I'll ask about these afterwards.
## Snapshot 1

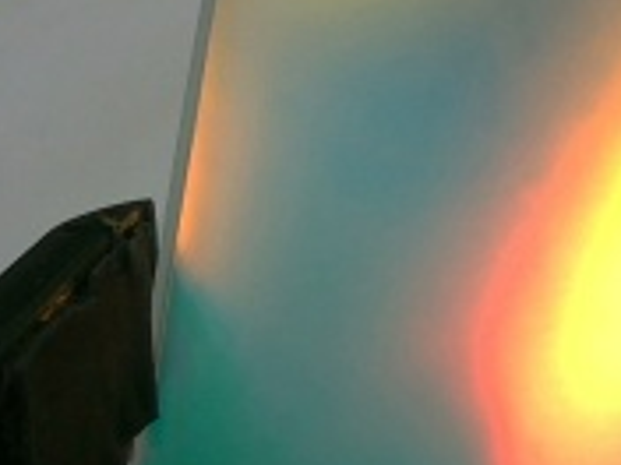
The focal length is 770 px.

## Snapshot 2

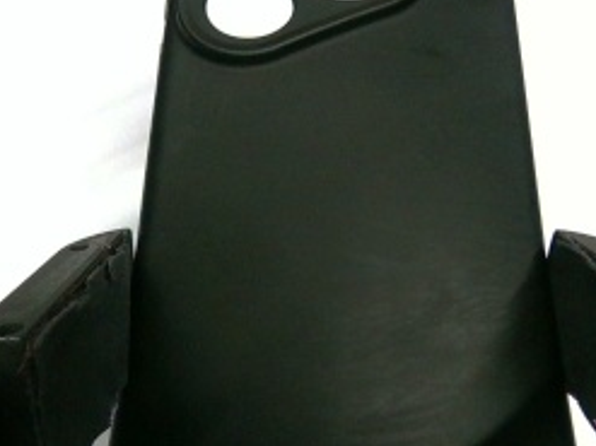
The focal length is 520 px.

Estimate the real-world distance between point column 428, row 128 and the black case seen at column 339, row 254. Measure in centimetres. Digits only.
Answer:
2.9
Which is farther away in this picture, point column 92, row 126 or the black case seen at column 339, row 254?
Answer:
point column 92, row 126
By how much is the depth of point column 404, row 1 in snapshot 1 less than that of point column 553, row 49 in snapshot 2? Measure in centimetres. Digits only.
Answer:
13.4
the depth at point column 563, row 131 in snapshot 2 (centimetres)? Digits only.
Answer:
21.0
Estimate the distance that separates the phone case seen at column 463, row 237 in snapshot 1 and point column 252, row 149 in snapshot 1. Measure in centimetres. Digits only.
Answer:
2.9
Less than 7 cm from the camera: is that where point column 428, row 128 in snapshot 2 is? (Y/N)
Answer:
N
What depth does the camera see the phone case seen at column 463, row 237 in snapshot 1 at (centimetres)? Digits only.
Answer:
8.8
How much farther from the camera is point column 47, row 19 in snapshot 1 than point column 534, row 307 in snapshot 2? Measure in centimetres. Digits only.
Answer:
26.6
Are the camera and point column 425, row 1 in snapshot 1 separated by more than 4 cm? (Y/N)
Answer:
Y
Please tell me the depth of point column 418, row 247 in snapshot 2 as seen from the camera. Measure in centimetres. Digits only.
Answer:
8.7
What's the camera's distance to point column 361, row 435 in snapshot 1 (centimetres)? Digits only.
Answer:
8.3
